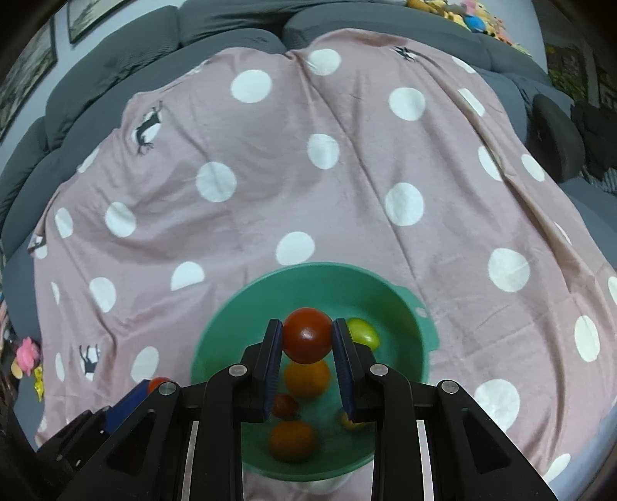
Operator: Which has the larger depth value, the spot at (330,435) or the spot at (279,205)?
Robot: It's the spot at (279,205).
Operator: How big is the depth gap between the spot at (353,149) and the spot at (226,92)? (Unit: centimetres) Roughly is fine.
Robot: Roughly 8 cm.
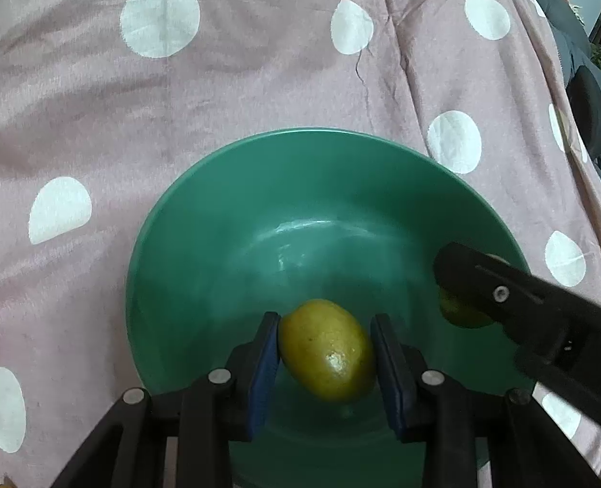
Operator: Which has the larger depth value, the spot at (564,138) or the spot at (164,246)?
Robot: It's the spot at (564,138).
